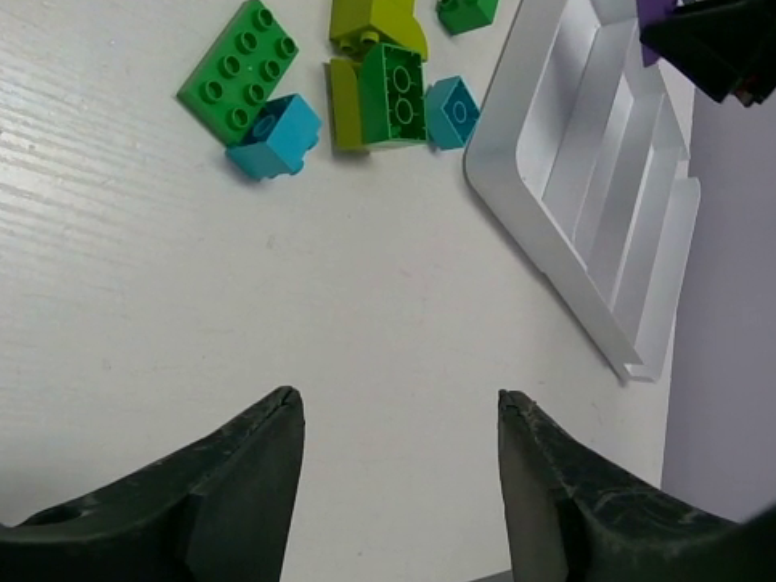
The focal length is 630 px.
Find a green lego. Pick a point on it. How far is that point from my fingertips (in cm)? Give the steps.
Where the fingertips would meet: at (399, 403), depth ≈ 14.9 cm
Green lego: at (246, 61), depth ≈ 28.8 cm
Ahead = object depth - fingertip depth = 28.8 - 14.9 = 13.9 cm
Right of the fingertips ≈ -7.5 cm
Down from the fingertips ≈ -14.1 cm
Distance = √(ahead² + right² + down²) = √(13.9² + (-7.5)² + (-14.1)²) = 21.2 cm
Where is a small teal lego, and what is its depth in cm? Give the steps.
Position in the image: (285, 132)
Edges: (249, 177), (310, 107)
Span in pixels = √((310 - 249)² + (177 - 107)²) = 93 px
Actual span ≈ 4.4 cm
Depth = focal length × actual span / span in pixels = 630 × 4.4 / 93 = 29.8 cm
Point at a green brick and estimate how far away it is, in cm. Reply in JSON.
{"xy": [392, 102], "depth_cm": 32.6}
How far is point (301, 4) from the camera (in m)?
0.323
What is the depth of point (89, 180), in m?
0.247
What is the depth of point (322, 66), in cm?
33.6
